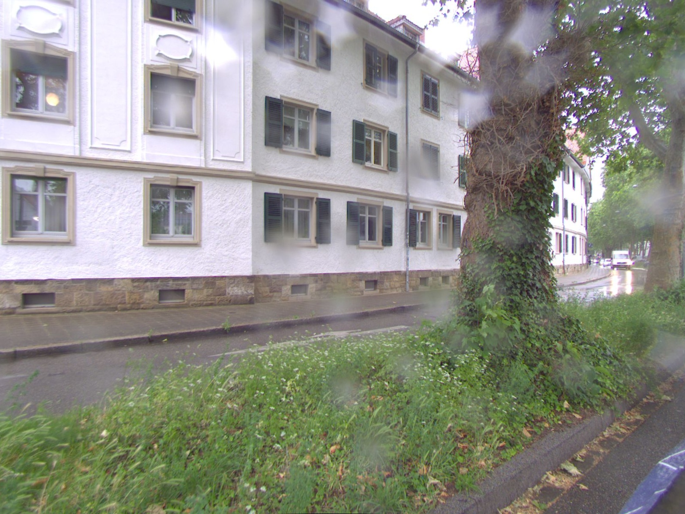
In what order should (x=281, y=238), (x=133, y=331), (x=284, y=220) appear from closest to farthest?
(x=133, y=331)
(x=281, y=238)
(x=284, y=220)

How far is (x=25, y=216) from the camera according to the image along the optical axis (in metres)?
10.8

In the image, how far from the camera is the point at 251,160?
42.3 feet

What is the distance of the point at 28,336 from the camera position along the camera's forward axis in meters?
7.78

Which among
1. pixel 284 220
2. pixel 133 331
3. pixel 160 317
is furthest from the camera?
pixel 284 220

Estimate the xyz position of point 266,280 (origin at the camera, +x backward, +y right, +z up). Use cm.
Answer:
(-1323, -239, -71)

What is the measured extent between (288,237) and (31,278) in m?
7.06

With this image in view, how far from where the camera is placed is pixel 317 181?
14.4 m

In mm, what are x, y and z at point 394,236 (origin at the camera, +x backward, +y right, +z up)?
(-17276, 2096, 801)

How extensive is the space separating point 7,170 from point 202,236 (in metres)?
4.83

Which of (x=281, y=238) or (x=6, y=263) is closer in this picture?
(x=6, y=263)

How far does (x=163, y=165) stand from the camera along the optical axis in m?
11.6

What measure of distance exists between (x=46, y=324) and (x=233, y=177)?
5.97m

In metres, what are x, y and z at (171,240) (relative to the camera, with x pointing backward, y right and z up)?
(-11.70, -4.76, 0.43)

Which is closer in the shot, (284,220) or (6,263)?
(6,263)

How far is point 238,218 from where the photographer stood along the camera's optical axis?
495 inches

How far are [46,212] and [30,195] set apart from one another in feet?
1.84

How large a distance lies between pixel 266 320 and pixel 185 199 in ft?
15.2

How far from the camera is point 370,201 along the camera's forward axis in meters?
16.2

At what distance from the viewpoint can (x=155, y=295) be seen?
11530 millimetres

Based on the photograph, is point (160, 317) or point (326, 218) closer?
point (160, 317)

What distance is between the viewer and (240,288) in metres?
12.5

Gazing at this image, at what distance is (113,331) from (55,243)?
389cm
